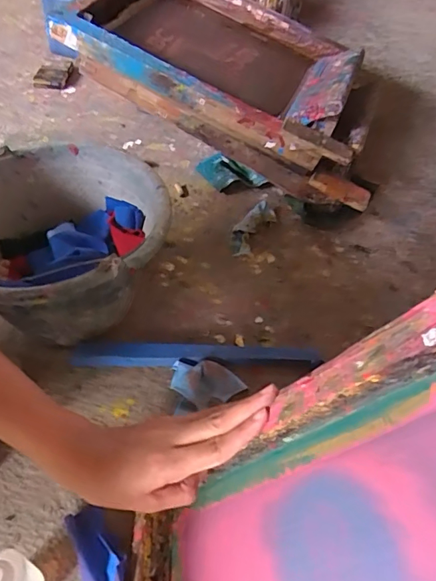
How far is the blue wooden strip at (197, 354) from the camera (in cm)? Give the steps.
Opposite edges: (71, 354), (319, 356)
Real size ~ 29.5 cm
Size in the image = sqrt((319 - 71)**2 + (356 - 354)**2) = 248 px
Focal length ~ 460 px
Distance from the camera = focal length * real size / size in the image = 460 * 29.5 / 248 = 54.7 cm
